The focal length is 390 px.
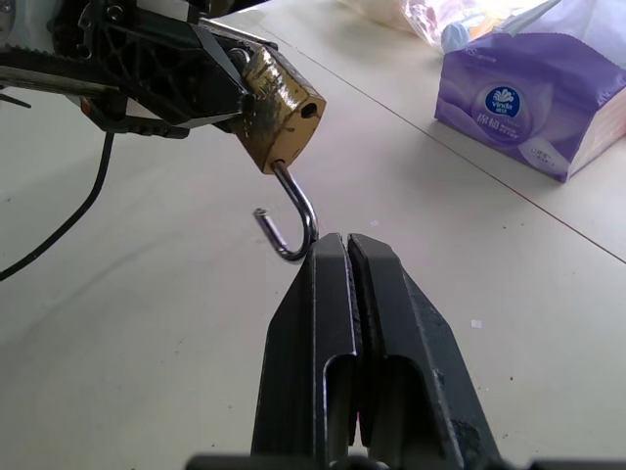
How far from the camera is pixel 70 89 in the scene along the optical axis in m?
0.131

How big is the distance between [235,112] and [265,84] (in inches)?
0.56

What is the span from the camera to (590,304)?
0.213 m

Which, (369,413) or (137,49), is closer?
(369,413)

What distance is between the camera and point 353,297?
7.1cm

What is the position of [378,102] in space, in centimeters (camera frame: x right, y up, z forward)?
(6.7, 12.7, 37.1)

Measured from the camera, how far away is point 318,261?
0.251 feet

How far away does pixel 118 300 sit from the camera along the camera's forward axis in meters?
0.255

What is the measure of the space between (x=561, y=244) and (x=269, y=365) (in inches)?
9.62

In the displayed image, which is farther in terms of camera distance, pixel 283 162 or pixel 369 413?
pixel 283 162

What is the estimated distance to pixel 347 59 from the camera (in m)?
0.428

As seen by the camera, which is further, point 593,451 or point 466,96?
point 466,96

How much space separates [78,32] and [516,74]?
0.256 metres

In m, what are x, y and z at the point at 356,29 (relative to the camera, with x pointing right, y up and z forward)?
(0.059, 0.248, 0.465)

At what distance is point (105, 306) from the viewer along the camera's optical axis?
0.253 m

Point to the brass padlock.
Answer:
[279, 110]

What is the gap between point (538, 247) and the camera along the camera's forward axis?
243 millimetres

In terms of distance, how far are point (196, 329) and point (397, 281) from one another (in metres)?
0.188
